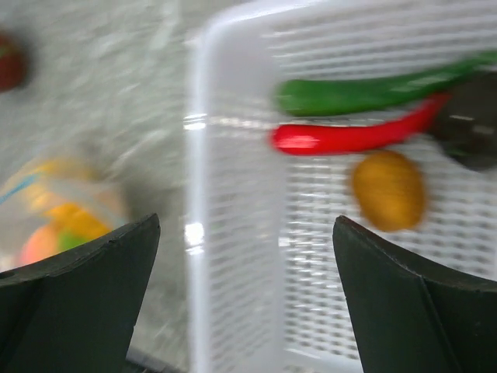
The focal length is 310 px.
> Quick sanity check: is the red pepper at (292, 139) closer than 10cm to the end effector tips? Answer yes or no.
No
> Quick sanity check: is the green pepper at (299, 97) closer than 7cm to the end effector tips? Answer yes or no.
No
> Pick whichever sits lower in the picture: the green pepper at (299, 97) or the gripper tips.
The gripper tips
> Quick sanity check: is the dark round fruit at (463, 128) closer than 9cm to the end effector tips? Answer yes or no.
No
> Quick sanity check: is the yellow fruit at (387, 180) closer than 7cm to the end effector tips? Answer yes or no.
No
